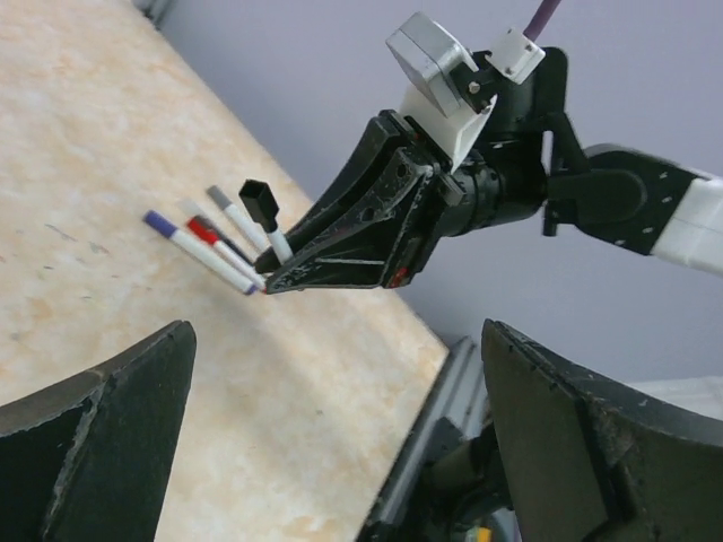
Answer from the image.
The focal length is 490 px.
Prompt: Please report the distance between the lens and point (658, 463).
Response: roughly 0.069m

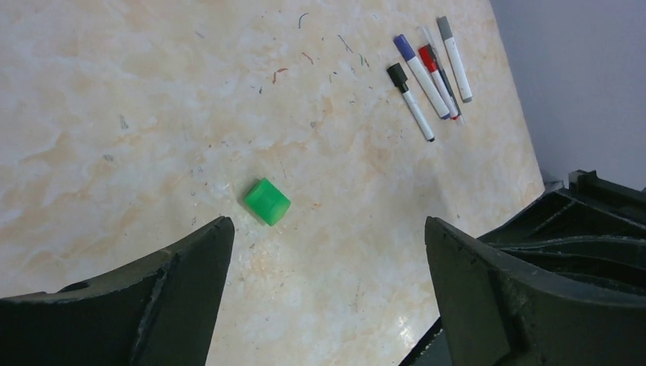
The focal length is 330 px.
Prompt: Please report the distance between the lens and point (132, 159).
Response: roughly 0.219m

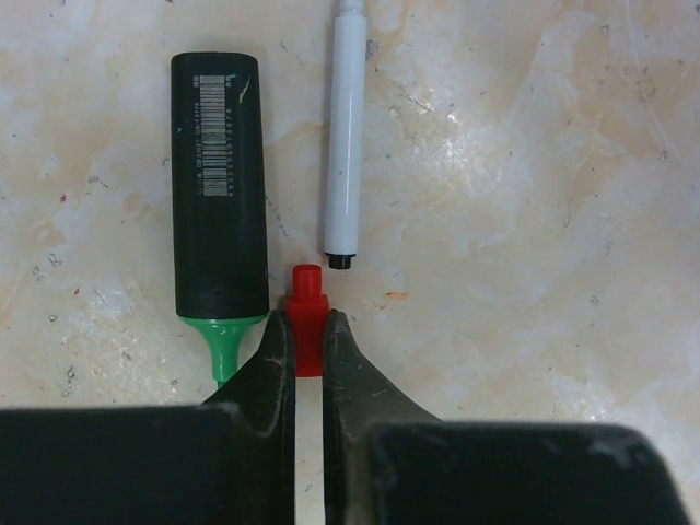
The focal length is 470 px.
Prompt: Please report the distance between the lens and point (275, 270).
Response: roughly 0.148m

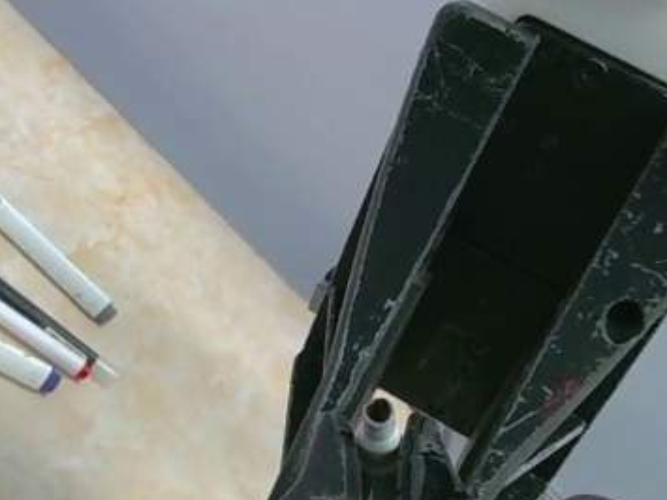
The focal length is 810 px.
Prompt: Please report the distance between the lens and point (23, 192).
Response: roughly 0.474m

